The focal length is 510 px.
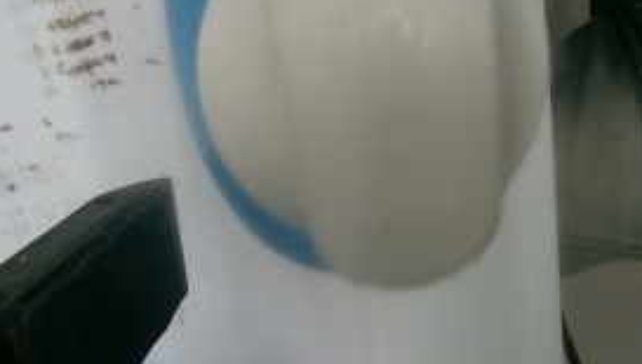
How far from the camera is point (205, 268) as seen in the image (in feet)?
0.975

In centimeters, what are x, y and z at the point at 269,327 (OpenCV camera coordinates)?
(-2.9, 8.5, 30.4)

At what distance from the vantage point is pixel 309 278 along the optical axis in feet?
0.969

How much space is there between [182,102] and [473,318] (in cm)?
20.5

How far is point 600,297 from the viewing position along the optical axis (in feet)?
3.151

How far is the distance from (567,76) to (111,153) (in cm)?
34.6

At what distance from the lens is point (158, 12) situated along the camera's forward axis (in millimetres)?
267

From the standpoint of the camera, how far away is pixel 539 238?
28.2cm

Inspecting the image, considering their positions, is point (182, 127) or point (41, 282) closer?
point (41, 282)

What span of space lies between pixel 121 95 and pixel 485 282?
225mm

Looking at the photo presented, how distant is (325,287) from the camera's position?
0.972ft

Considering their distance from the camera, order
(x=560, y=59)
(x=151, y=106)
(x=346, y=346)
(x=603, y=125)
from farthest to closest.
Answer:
(x=560, y=59) → (x=603, y=125) → (x=346, y=346) → (x=151, y=106)

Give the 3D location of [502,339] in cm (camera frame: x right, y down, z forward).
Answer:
(10.9, 9.5, 29.8)

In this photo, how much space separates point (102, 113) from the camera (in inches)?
11.05

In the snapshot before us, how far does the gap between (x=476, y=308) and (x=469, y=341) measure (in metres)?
0.022

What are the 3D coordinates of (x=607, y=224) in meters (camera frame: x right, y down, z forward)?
(0.226, 0.034, 0.378)

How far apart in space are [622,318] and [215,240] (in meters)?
0.983

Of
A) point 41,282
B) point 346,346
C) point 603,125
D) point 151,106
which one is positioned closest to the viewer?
point 41,282

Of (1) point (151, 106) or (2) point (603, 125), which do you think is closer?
(1) point (151, 106)

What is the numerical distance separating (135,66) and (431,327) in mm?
218

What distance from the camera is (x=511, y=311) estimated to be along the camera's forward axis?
29.3 centimetres

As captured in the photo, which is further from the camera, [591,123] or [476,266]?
[591,123]

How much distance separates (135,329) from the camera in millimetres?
83
